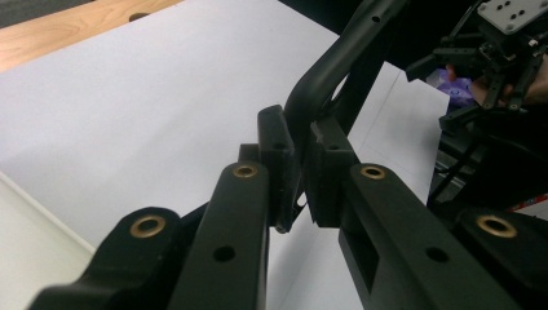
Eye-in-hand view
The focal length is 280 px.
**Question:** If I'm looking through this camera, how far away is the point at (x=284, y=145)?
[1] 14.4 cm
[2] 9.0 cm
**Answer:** [2] 9.0 cm

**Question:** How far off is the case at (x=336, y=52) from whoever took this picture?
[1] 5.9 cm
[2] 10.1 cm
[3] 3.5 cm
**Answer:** [2] 10.1 cm

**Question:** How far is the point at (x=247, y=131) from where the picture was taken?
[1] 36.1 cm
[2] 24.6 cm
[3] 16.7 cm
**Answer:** [1] 36.1 cm

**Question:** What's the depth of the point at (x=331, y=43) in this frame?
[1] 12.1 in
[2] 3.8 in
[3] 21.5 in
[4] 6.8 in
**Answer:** [3] 21.5 in

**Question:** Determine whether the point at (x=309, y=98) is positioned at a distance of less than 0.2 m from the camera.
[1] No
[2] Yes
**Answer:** [2] Yes

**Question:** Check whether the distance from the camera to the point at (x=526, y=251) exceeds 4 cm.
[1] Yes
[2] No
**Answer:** [1] Yes

